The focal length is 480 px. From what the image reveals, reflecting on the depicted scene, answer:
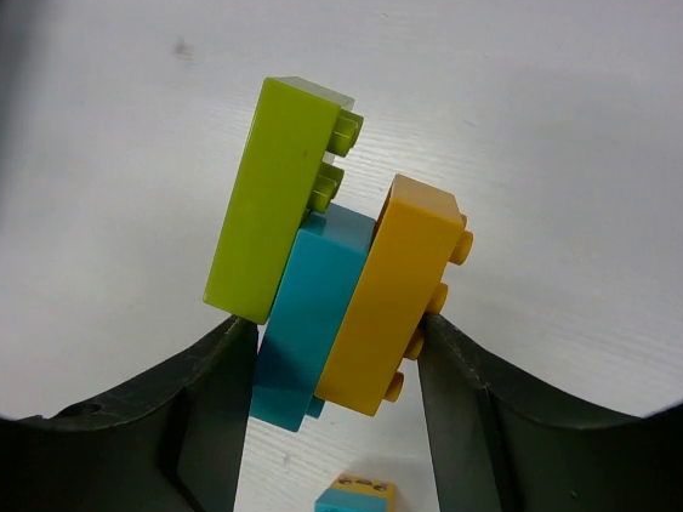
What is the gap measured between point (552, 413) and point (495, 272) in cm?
18.5

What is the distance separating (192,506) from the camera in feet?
0.280

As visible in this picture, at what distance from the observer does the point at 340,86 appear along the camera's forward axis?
28.4cm

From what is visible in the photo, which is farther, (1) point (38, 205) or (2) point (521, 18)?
(1) point (38, 205)

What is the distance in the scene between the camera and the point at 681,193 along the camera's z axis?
22.5cm

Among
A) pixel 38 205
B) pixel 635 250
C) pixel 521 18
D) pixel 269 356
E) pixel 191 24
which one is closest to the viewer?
pixel 269 356

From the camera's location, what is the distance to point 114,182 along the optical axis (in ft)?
1.080

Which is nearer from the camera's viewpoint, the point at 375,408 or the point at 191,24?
the point at 375,408

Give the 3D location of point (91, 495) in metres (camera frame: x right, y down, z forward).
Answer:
(-0.029, 0.028, 0.055)

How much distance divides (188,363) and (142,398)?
0.063 ft

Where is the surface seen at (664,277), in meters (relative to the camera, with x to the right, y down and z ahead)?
(0.152, 0.010, 0.224)

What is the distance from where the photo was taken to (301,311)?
129 millimetres

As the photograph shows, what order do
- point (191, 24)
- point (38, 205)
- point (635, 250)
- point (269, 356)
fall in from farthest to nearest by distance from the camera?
point (38, 205), point (191, 24), point (635, 250), point (269, 356)

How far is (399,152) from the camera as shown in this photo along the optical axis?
0.882 feet

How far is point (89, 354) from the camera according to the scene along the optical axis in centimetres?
32.3

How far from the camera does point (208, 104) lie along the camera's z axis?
311 mm

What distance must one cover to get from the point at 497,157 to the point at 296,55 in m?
0.139

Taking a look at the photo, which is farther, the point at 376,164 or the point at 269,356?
the point at 376,164

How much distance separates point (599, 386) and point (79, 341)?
1.050 feet

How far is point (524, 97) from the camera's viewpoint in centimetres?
25.1

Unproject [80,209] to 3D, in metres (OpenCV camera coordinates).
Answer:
(-0.186, -0.033, 0.337)

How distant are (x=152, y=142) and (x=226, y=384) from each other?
25.9 cm

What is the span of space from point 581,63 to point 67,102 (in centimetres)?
34.5
